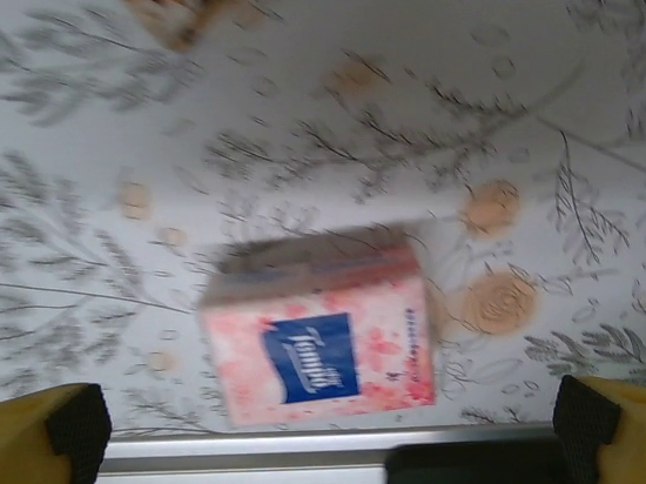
Between the spot at <39, 261> and the spot at <593, 42>, the one closer to the camera is the spot at <593, 42>.
Between the spot at <376, 462> and the pink tissue pack at <320, 344>, the one closer to the camera is the pink tissue pack at <320, 344>.
Between the spot at <364, 246> and the spot at <41, 400>, the one closer to the camera is the spot at <41, 400>.
The spot at <145, 154> is at a depth of 160 mm.
